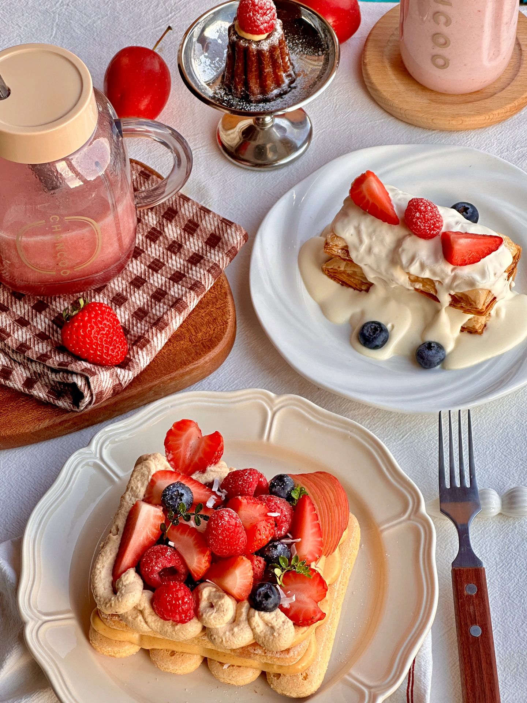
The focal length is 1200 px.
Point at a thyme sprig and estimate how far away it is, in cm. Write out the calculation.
Location: (183, 516)
Endpoints: (159, 527), (202, 509)
Apparent size = √((202 − 159)² + (527 − 509)²) = 47 px
Physical size ≈ 2.4 cm
Depth = focal length × physical size ÷ apparent size = 1200 × 2.4 ÷ 47 = 61.3 cm
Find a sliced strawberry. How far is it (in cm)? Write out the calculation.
Location: (137, 536)
Endpoints: (114, 583), (152, 505)
Apparent size = √((152 − 114)² + (583 − 505)²) = 87 px
Physical size ≈ 4.5 cm
Depth = focal length × physical size ÷ apparent size = 1200 × 4.5 ÷ 87 = 62.1 cm
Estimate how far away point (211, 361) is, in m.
0.757
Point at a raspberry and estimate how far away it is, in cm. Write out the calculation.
Location: (162, 566)
Endpoints: (140, 563), (187, 569)
Apparent size = √((187 − 140)² + (569 − 563)²) = 47 px
Physical size ≈ 2.5 cm
Depth = focal length × physical size ÷ apparent size = 1200 × 2.5 ÷ 47 = 63.8 cm
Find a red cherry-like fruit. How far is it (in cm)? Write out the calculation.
Location: (138, 81)
Endpoints: (133, 116), (168, 26)
Apparent size = √((168 − 133)² + (116 − 26)²) = 97 px
Physical size ≈ 6.8 cm
Depth = focal length × physical size ÷ apparent size = 1200 × 6.8 ÷ 97 = 84.1 cm
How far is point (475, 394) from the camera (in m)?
0.727
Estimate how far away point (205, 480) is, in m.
0.657
